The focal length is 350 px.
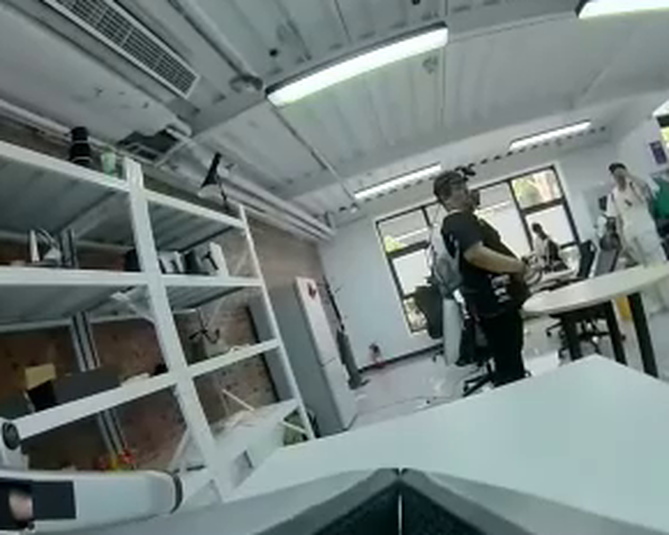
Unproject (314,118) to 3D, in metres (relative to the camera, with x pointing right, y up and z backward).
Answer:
(-0.210, 1.410, -3.244)

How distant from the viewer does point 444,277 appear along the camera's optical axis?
198.8 centimetres

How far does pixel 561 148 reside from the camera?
14.844ft

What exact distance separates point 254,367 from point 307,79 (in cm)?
239.7

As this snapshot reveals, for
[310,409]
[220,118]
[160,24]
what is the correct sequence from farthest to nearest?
[310,409], [220,118], [160,24]

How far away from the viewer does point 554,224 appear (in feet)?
14.707

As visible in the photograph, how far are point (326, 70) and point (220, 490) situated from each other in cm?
230.4

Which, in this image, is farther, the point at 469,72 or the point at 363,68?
the point at 469,72

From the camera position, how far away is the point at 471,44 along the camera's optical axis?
2.547 metres

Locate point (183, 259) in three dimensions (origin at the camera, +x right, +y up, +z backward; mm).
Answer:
(-882, 55, -2014)

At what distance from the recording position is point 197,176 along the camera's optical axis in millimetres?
2868

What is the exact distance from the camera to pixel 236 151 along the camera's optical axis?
3.414 meters

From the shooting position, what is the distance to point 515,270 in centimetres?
164.6

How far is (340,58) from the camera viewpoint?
2.021 meters

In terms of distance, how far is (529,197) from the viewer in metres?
4.636

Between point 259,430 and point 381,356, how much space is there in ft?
11.728

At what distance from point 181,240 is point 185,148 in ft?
2.408

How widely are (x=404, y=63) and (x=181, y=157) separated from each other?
1950 millimetres

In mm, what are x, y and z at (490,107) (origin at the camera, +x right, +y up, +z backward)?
(1748, 1921, -3650)

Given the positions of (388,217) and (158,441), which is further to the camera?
(388,217)

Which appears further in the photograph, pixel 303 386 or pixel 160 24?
pixel 303 386

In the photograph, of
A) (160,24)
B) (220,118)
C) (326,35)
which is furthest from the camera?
(220,118)

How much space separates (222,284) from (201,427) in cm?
82.6
